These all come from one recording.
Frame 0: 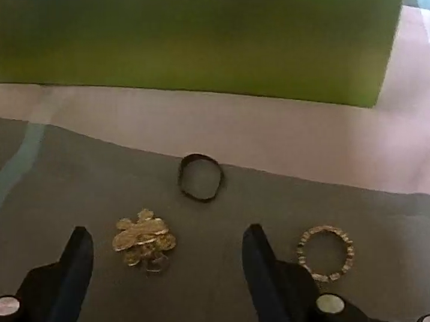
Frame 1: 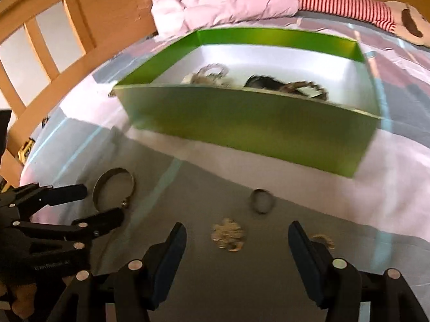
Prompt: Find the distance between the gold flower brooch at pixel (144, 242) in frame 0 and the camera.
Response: 13.3 cm

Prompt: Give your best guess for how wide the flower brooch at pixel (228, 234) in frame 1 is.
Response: 2.6 cm

